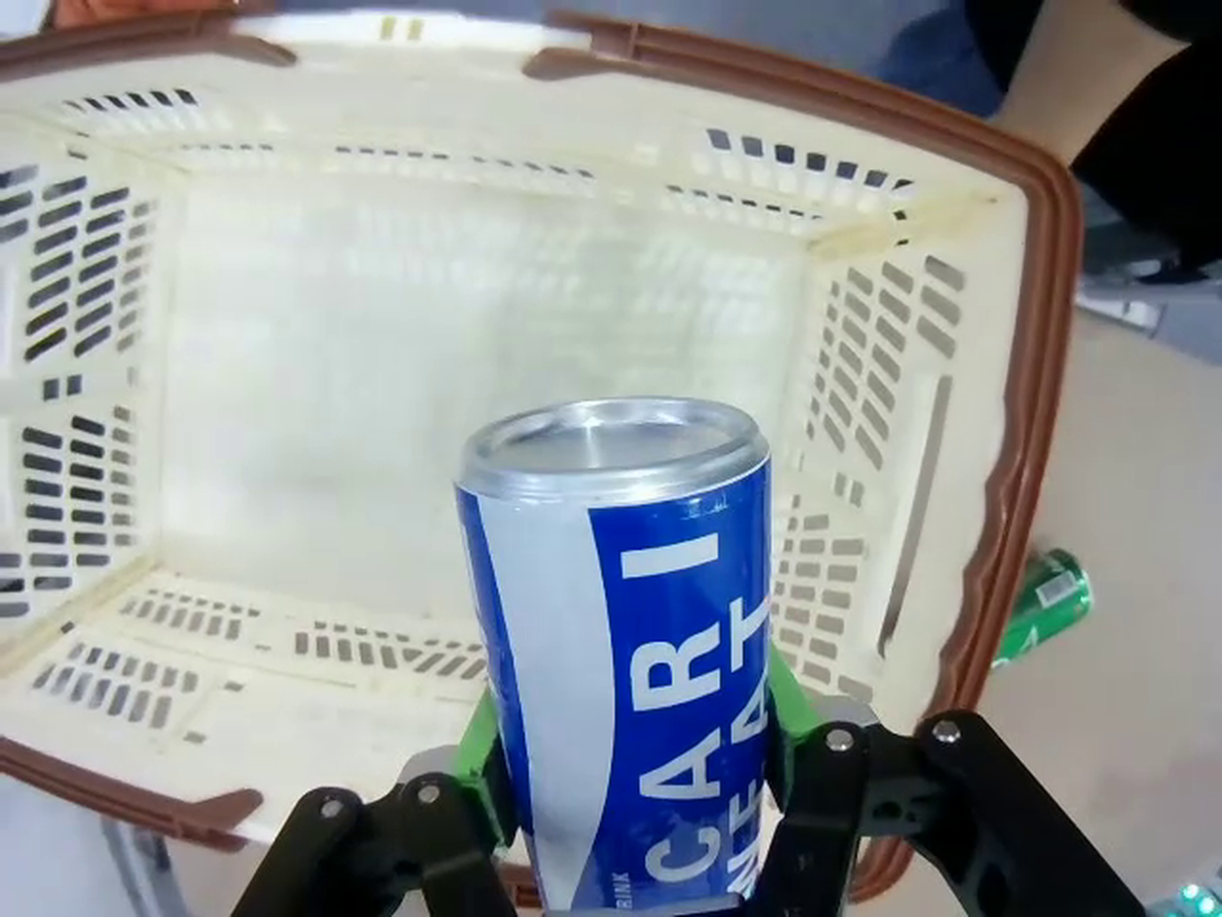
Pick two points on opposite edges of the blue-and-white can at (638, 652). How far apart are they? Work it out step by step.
Physical size ≈ 4.5 cm
Edges: (487, 656), (768, 650)
Size in the image = √((768 − 487)² + (656 − 650)²) = 281 px
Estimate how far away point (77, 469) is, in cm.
27.0
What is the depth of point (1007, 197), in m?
0.177
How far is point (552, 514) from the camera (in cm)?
9.1
